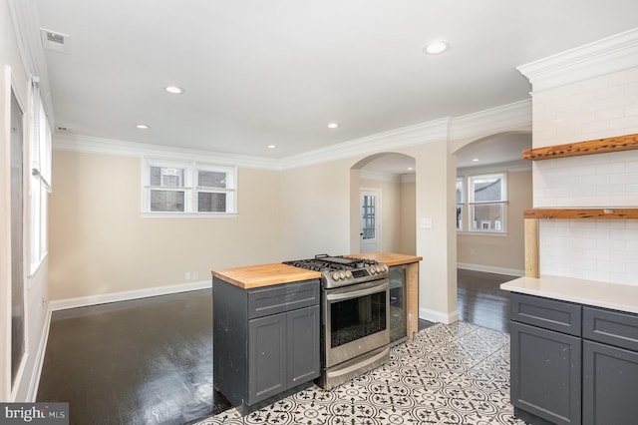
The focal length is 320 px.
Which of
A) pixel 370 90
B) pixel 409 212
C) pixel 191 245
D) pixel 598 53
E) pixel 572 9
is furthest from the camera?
pixel 409 212

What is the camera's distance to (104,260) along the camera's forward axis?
17.0 feet

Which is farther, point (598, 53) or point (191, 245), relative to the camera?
point (191, 245)

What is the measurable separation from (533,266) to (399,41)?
2047 millimetres

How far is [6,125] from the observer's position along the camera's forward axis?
161cm

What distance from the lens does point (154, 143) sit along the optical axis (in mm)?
5406

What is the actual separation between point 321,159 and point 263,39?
378 centimetres

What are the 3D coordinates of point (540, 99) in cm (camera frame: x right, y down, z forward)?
(190, -97, 273)

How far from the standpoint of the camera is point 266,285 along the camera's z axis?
232 centimetres

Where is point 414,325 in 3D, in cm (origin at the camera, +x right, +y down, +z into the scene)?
(108, 129, 362)

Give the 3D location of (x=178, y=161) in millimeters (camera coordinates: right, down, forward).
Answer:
(-2598, -952, 5910)

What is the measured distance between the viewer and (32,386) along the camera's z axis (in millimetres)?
2508

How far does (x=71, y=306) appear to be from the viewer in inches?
193

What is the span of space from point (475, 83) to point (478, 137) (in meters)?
1.11

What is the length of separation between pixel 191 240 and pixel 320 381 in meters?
4.25

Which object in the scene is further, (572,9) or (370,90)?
(370,90)

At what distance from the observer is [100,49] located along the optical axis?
236 cm

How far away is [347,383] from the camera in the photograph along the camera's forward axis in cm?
272

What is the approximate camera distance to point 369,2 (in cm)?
186

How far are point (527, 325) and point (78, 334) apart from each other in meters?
4.65

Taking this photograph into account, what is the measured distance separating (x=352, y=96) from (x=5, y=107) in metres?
2.67

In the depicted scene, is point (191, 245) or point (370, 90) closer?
point (370, 90)

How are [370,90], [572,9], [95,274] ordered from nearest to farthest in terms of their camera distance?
[572,9] < [370,90] < [95,274]
